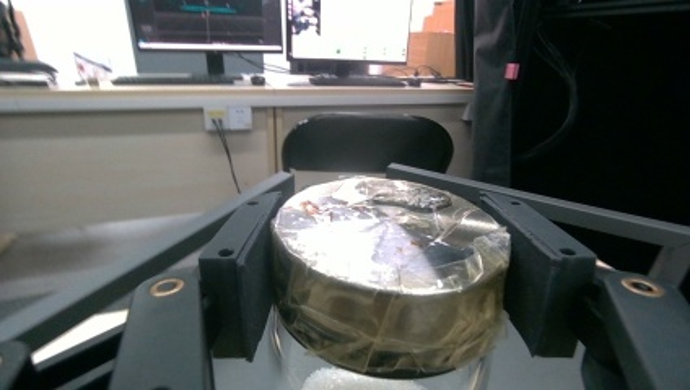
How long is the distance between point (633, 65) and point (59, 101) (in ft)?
6.215

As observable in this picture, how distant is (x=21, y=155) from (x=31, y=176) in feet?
0.256

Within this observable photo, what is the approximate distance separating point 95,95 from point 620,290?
1477mm

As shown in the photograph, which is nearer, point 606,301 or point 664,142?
point 606,301

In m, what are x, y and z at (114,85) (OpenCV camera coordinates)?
(-0.858, -0.413, 1.308)

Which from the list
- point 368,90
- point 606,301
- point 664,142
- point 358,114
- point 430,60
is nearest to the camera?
point 606,301

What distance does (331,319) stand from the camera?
0.071 m

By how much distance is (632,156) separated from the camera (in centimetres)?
120.8

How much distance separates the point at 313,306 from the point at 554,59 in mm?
1554

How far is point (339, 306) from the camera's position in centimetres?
7.0

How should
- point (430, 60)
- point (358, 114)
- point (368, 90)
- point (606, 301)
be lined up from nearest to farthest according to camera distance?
point (606, 301) → point (358, 114) → point (368, 90) → point (430, 60)

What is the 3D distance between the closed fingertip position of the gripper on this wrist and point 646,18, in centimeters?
136.2

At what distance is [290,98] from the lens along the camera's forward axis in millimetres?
1442

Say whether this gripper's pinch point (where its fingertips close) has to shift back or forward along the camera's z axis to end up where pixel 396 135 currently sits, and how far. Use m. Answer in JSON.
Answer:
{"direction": "forward", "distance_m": 0.792}

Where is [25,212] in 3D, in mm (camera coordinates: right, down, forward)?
(-1140, 58, 1251)

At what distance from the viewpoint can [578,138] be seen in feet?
4.319

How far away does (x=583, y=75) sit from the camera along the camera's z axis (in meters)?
1.261

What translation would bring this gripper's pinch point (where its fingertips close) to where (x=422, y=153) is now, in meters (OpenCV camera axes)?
(0.193, -0.118, 0.816)

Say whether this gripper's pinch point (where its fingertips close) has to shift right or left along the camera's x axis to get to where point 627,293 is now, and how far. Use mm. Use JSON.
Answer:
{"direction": "right", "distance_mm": 42}

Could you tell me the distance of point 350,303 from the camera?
0.226ft

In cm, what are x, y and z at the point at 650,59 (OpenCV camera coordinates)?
(96.4, -43.2, 111.0)

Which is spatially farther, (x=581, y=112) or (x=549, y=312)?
(x=581, y=112)

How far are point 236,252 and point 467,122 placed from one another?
1790mm

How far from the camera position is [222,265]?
7.0cm

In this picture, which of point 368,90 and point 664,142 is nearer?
point 664,142

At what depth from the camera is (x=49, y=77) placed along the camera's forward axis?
4.191 ft

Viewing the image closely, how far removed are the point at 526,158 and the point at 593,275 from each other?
1546 millimetres
